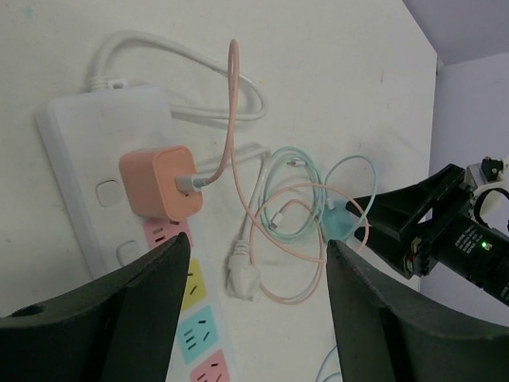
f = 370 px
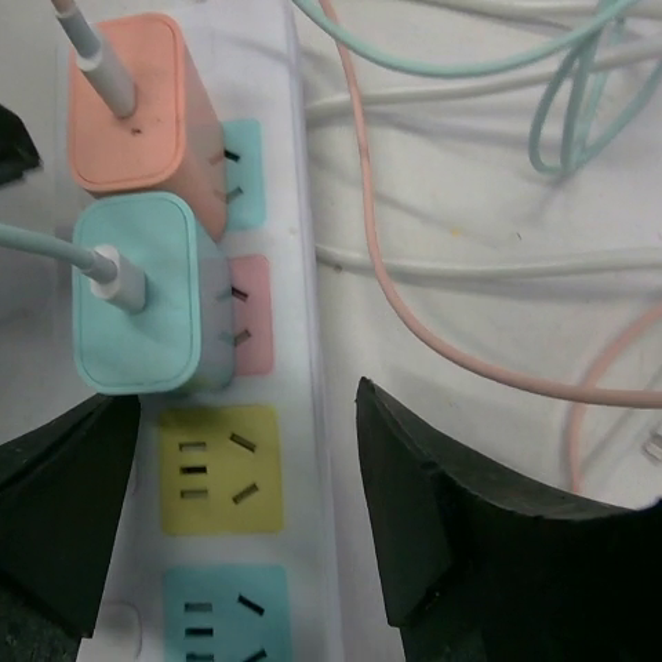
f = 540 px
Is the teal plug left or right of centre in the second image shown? left
